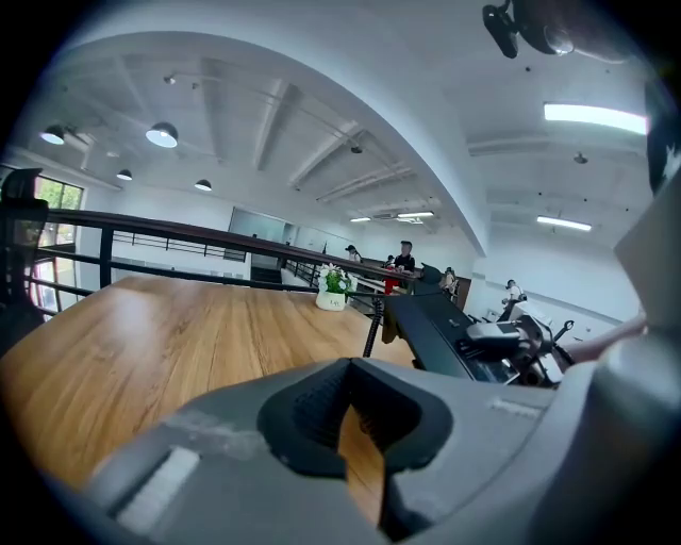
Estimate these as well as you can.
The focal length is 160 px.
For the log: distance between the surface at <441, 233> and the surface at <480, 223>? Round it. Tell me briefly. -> 1.8 m
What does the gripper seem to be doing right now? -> Hovering over a wooden table, holding nothing
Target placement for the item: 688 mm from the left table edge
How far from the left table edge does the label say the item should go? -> The label says it should go 688 mm from the left table edge.
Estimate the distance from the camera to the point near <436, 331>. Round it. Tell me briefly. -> Estimated at 0.2 m.
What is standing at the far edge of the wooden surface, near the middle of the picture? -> A small potted plant
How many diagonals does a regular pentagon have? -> A regular pentagon has five diagonals.
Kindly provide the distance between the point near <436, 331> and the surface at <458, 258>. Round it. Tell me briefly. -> Around 5.1 m.
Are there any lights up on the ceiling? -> Yes, there are several lights on the ceiling.
